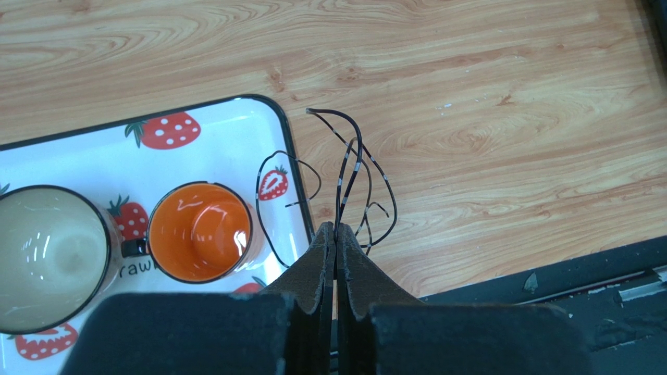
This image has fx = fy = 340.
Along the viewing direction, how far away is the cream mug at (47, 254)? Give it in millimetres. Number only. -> 340
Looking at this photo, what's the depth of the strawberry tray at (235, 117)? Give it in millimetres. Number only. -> 390
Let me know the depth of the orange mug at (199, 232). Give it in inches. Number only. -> 14.2
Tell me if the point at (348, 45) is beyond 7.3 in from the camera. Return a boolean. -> true
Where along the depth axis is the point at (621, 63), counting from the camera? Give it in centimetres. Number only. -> 43.5
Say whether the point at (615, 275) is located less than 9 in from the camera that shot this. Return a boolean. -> false
